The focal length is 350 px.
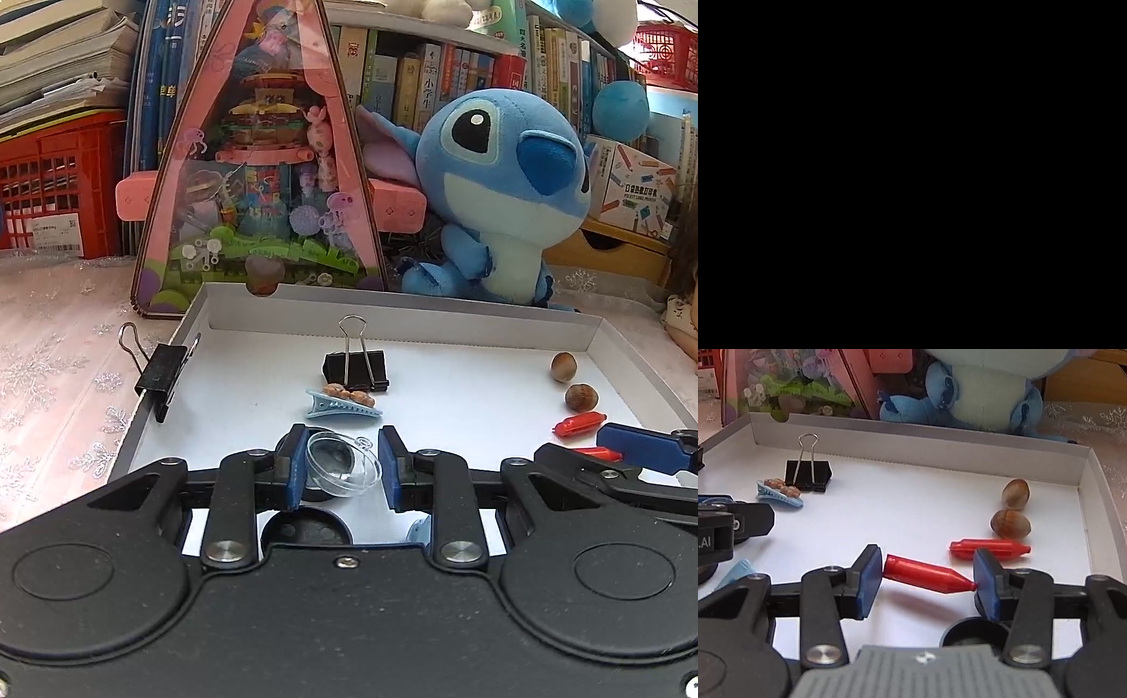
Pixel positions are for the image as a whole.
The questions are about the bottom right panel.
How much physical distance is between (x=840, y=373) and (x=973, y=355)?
0.369 ft

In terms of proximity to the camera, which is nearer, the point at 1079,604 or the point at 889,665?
the point at 889,665

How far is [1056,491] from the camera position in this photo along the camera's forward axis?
23.6cm

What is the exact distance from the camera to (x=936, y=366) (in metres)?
0.259

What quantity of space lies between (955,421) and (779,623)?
0.190 m

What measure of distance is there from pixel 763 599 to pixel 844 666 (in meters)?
0.033

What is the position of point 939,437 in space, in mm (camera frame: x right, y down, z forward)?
(20, -63, 251)

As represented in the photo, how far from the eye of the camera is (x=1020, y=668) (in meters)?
0.057

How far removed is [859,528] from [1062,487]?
14.7cm

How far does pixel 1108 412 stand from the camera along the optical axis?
29.7 centimetres

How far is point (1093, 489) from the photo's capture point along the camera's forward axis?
207 mm

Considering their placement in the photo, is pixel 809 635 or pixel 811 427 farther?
pixel 811 427

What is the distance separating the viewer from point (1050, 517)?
0.215 meters

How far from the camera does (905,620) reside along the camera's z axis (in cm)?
16.4

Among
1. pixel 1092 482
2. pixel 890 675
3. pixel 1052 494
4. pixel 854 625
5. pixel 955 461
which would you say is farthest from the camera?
pixel 955 461

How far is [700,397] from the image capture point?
1.324ft

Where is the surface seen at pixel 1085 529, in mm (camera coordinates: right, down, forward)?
(110, 7, 204)
